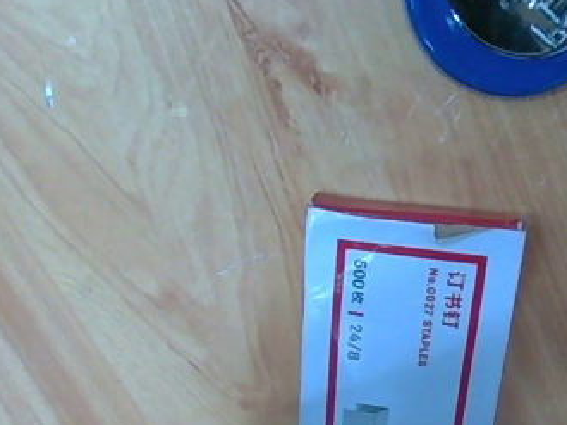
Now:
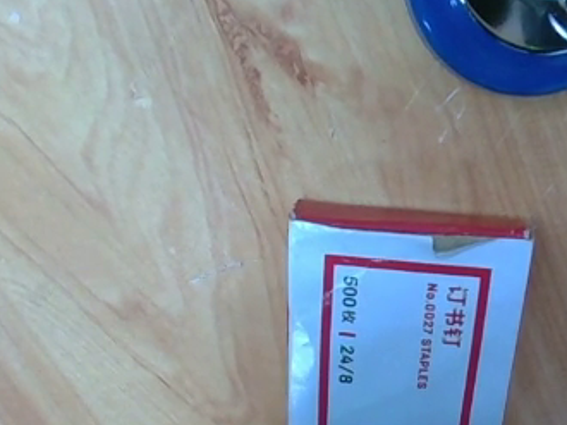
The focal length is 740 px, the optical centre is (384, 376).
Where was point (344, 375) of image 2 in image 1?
[352, 352]
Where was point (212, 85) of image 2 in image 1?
[239, 95]
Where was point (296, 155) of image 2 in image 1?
[312, 156]
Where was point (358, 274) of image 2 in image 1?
[367, 258]
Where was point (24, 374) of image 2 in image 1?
[72, 359]
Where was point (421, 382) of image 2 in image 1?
[422, 361]
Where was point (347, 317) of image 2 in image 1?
[356, 298]
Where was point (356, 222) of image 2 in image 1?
[365, 211]
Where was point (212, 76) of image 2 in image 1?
[239, 87]
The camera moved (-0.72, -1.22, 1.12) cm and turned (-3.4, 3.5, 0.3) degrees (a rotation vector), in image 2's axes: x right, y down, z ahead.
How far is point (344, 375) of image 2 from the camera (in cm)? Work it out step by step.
In image 1: (352, 352)
Lens distortion: small
Without the rotation = (352, 352) rotated by (3.4, -3.5, -0.3) degrees = (306, 308)
Parallax in y = 308 - 375 = -67 px
Pixels from centre = 308 - 376 = -68 px
Depth = (focal length · move down - pixels from centre · move ahead) / parallax = (740 · (-1.22) - (-68) · 1.12) / (-67) = (-902.8 - (-76.16)) / (-67) = -826.64 / (-67) = 12.3 cm
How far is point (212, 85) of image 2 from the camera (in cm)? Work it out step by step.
In image 1: (239, 95)
Lens distortion: small
Without the rotation = (239, 95) rotated by (3.4, -3.5, -0.3) degrees = (185, 40)
Parallax in y = 40 - 85 = -45 px
Pixels from centre = 40 - 376 = -336 px
Depth = (focal length · move down - pixels from centre · move ahead) / parallax = (740 · (-1.22) - (-336) · 1.12) / (-45) = (-902.8 - (-376.32)) / (-45) = -526.48 / (-45) = 11.7 cm
